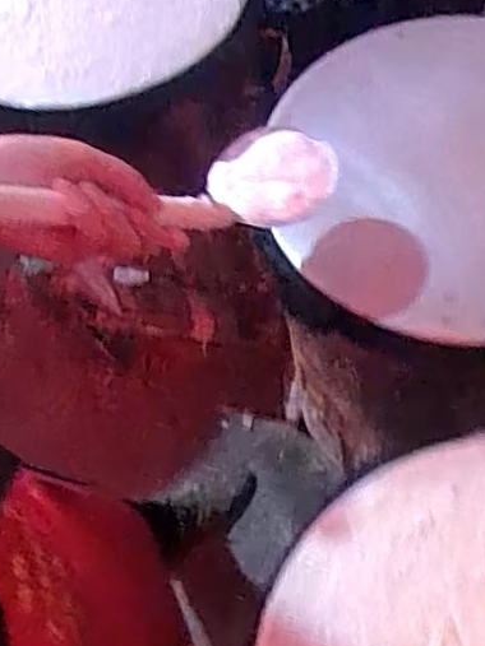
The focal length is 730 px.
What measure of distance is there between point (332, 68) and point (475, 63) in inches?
5.64

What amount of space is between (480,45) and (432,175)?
0.173m

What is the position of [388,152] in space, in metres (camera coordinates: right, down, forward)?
(0.139, -0.162, 0.690)

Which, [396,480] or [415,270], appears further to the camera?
[415,270]

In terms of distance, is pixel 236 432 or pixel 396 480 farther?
pixel 236 432

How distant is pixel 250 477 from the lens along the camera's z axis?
4.431 ft

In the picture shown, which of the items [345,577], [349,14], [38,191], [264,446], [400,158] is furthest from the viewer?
[264,446]

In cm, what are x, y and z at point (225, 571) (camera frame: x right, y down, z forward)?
(-2.9, 43.4, 127.8)

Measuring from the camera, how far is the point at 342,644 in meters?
0.499

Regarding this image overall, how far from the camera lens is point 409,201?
25.81 inches

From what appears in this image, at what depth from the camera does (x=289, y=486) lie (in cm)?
134.7

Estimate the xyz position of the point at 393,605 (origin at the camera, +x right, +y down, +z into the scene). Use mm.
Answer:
(105, 197, 505)

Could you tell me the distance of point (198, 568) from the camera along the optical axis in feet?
4.197

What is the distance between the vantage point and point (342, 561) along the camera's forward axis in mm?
525

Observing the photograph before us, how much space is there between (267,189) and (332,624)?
0.317m

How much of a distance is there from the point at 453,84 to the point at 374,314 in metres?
0.267

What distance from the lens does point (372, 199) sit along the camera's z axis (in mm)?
662

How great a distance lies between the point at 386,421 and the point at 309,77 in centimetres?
37.6

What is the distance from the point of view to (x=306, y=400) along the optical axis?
0.920 meters

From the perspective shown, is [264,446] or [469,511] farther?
[264,446]

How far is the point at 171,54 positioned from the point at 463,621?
0.618 metres

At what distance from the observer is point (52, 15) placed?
2.637 ft

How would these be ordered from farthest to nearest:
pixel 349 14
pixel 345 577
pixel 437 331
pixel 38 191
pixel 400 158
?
1. pixel 349 14
2. pixel 400 158
3. pixel 437 331
4. pixel 345 577
5. pixel 38 191
